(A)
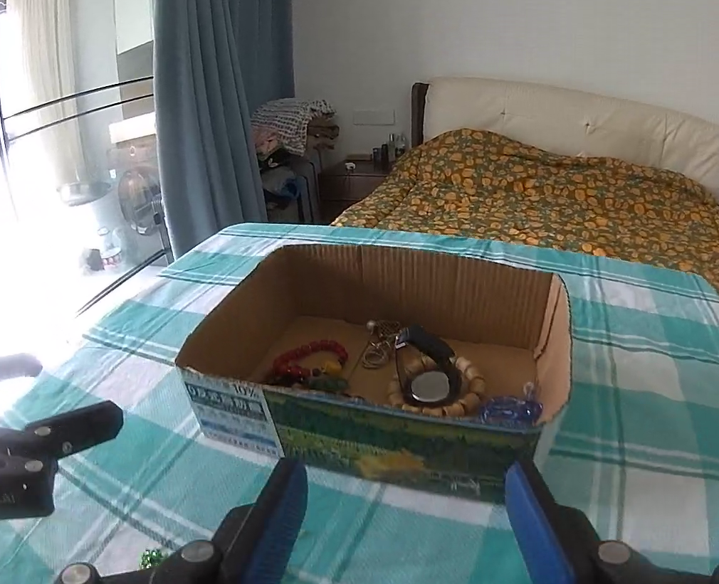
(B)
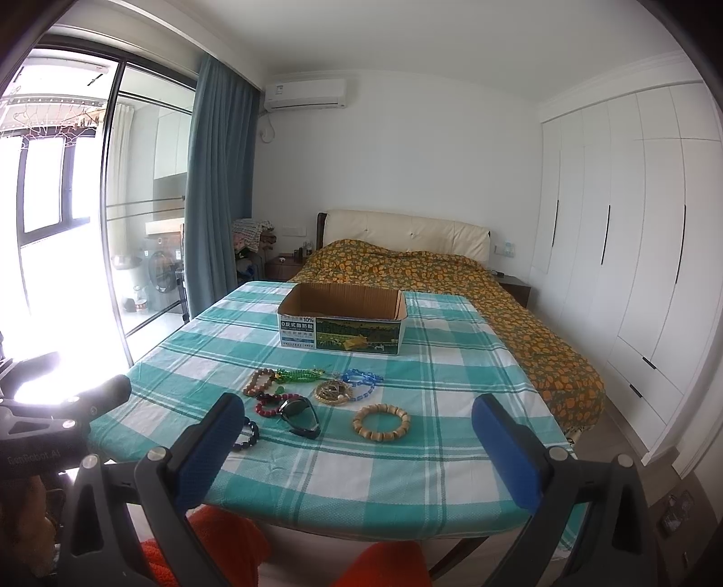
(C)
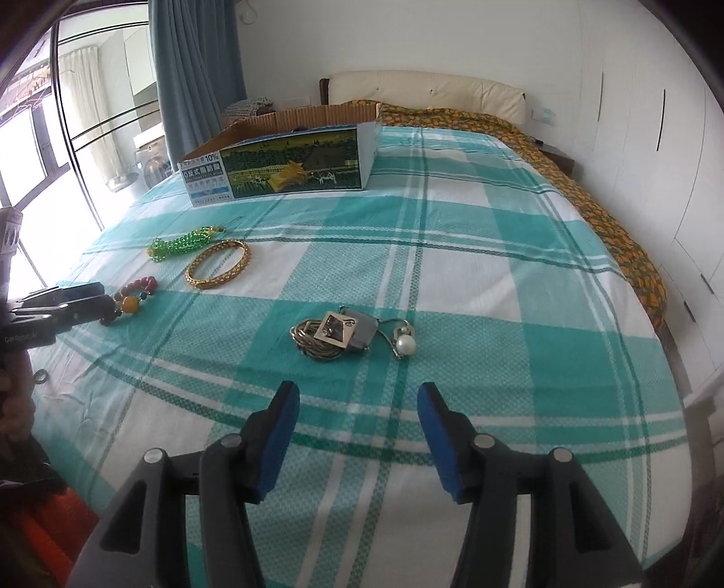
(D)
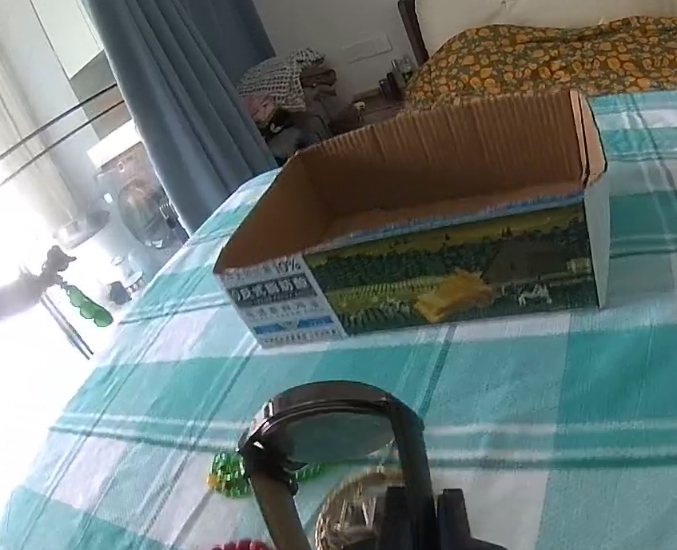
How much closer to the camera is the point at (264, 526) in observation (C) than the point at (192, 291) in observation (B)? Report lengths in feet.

5.9 ft

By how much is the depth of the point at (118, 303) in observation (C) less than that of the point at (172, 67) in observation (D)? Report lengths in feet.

5.1 ft

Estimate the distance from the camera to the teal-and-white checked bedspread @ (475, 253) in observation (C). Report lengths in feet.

0.7 ft

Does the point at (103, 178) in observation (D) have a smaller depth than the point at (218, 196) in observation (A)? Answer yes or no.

no

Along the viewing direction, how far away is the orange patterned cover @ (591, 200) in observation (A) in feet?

5.6 ft

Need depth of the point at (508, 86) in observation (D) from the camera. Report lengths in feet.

5.8 ft

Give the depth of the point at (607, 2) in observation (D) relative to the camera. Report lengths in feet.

5.6 ft

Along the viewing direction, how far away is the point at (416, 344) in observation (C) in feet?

0.5 ft

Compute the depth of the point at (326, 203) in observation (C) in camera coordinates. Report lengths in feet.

1.0 ft

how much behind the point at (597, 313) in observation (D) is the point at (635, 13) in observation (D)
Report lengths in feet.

4.5 ft

